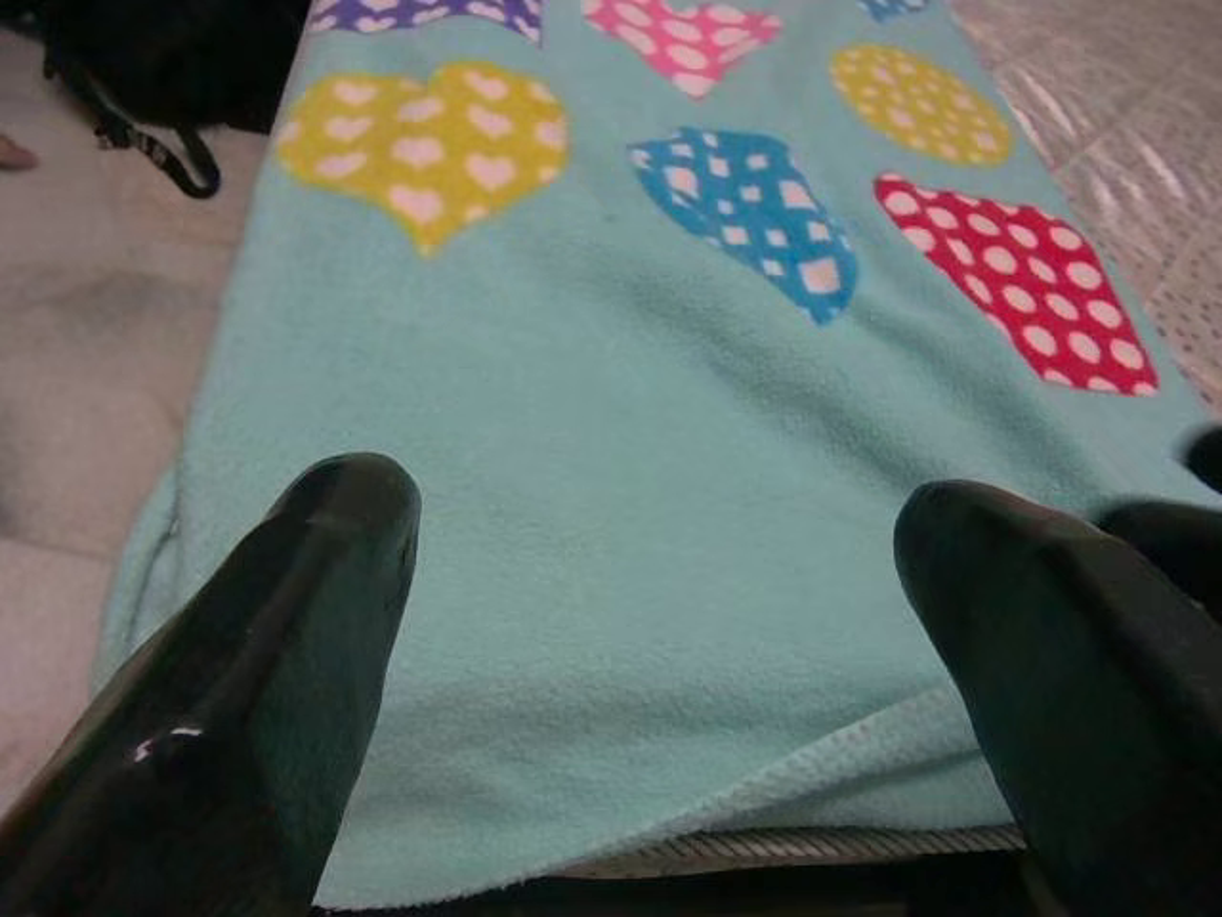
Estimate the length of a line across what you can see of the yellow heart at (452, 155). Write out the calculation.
True size ≈ 12.1 cm
Opposite edges: (289, 173), (566, 144)
Apparent size = √((566 - 289)² + (173 - 144)²) = 279 px
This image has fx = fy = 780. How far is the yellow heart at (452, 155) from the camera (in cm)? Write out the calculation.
Depth = focal length × true size / apparent size = 780 × 12.1 / 279 = 33.8 cm
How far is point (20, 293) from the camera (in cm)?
76.1
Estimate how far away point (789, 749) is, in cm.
22.8
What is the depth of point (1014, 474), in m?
0.312
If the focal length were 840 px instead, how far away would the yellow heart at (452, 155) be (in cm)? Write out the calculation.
Depth = focal length × true size / apparent size = 840 × 12.1 / 279 = 36.4 cm
